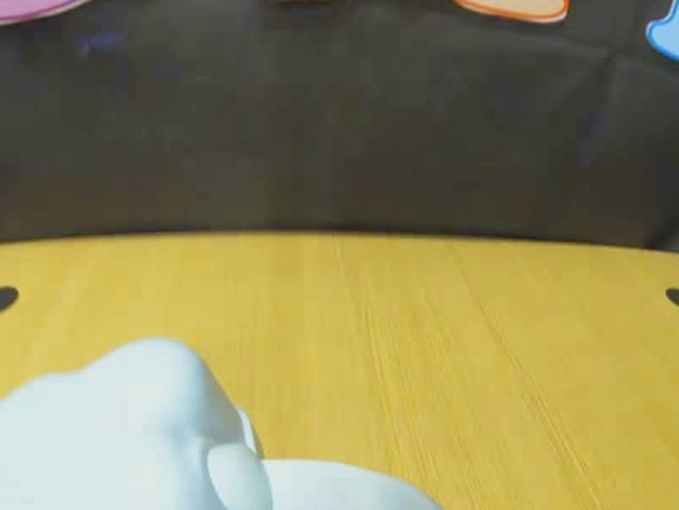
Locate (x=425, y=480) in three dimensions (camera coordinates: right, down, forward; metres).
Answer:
(0.058, 0.182, 0.353)

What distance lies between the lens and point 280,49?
535 millimetres

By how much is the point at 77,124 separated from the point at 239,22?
21.0 centimetres

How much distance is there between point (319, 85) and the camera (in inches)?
22.22

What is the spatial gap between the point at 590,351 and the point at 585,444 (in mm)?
146

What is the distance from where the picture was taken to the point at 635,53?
0.555m

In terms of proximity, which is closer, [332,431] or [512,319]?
[332,431]

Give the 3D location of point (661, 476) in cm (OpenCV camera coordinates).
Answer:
(26.1, 20.0, 35.0)

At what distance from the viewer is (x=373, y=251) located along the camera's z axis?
0.657 metres

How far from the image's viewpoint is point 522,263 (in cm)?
66.1

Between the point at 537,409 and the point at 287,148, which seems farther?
the point at 287,148

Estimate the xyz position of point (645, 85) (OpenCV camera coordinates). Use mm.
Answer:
(357, -267, 579)

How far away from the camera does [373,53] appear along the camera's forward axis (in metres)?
0.546

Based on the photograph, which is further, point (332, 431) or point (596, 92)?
point (596, 92)

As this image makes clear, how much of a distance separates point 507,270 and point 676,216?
31.9cm

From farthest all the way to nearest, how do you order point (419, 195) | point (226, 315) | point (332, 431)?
point (419, 195) > point (226, 315) > point (332, 431)

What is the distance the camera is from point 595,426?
40.5cm

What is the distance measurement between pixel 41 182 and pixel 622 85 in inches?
27.50

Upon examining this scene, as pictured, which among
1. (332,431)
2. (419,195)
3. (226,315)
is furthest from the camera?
(419,195)

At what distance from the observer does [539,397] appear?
436 mm

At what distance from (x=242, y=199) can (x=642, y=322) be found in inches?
19.67

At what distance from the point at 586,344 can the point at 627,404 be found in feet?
0.315

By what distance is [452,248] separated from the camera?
681 mm
